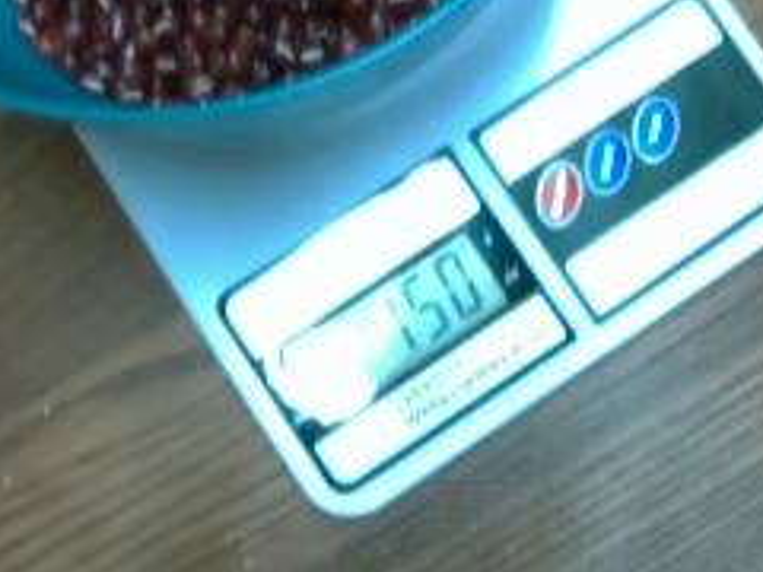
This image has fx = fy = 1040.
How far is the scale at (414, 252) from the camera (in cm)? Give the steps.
True size ~ 15.1 cm
Edges: (206, 335), (726, 4)
Size in pixels = sqrt((726 - 206)**2 + (335 - 4)**2) = 616 px
Depth = focal length * true size / size in pixels = 1040 * 15.1 / 616 = 25.5 cm
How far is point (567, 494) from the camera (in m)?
0.255
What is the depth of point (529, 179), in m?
0.251
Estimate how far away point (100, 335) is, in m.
0.267
